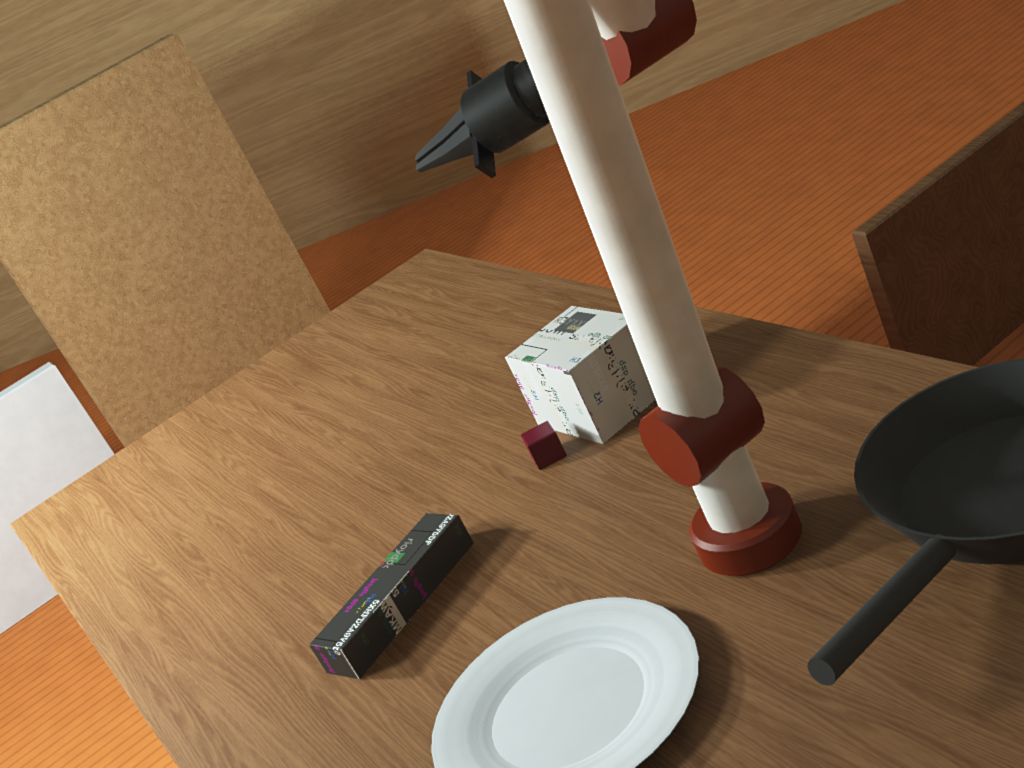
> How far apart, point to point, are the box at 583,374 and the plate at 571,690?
roughly 0.40 m
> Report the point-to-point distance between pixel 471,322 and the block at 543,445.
roughly 0.48 m
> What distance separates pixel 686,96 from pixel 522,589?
roughly 3.44 m
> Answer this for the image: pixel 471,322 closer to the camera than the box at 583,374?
no
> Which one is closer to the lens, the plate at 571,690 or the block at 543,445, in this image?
the plate
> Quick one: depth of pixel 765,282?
roughly 3.02 m
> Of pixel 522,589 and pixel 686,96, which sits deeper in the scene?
pixel 686,96
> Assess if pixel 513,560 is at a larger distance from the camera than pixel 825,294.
no
